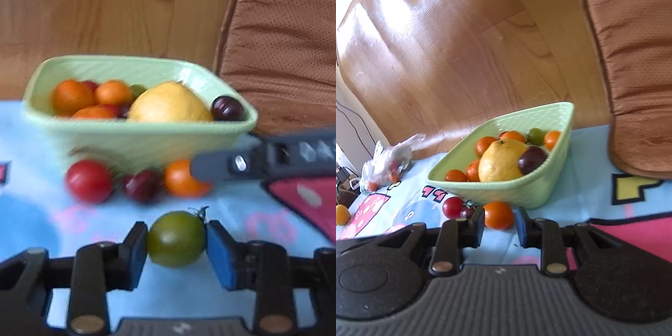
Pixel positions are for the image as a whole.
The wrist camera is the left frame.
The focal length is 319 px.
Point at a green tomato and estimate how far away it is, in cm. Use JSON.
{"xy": [176, 238], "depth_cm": 14.4}
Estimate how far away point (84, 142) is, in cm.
18.9
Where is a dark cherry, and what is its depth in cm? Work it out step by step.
Pixel: (143, 185)
Endpoints: (124, 186), (161, 186)
Span in the image = 161 - 124 = 37 px
Real span: about 2.4 cm
Depth = focal length * real span / span in the image = 319 * 2.4 / 37 = 20.7 cm
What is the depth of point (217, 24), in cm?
38.3
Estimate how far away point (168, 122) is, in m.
0.19
